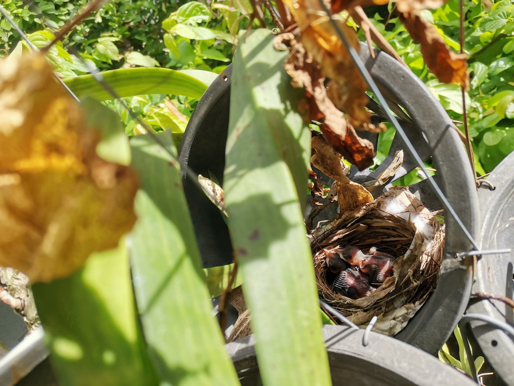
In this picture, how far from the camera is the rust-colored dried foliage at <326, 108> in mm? Somewhere near 300mm.
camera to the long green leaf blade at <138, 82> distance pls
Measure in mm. 422mm or so.
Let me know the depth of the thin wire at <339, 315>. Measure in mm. Somewhere near 302mm.
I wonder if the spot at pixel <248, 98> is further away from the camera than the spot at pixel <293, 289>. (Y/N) Y
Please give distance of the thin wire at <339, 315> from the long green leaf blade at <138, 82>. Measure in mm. Approximately 244mm.
